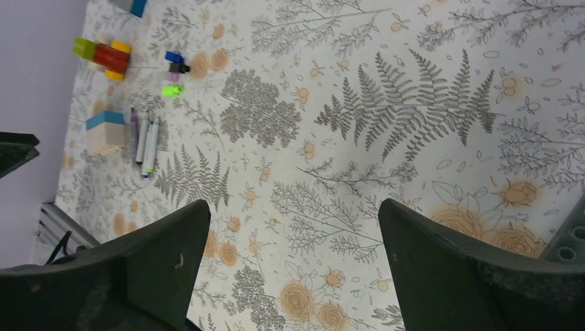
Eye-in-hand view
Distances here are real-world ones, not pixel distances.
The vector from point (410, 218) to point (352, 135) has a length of nineteen centimetres.
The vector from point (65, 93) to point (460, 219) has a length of seventy-nine centimetres.
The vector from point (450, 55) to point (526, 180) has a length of eleven centimetres.
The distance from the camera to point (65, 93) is sixty-five centimetres.
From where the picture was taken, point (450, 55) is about twenty-five centimetres away.
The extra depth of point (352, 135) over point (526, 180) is seven centimetres.
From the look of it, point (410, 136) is twenty-six centimetres from the camera.
